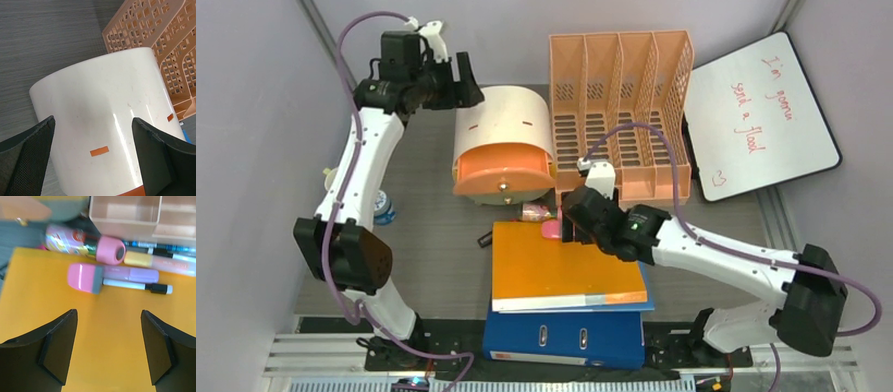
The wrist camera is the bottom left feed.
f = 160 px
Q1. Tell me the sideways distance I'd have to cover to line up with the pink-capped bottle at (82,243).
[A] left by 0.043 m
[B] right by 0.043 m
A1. A

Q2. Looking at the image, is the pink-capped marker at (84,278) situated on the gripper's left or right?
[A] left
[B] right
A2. A

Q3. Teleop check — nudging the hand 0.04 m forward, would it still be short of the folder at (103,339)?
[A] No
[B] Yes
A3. A

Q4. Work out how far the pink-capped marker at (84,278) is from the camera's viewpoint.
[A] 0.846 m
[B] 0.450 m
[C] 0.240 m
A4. C

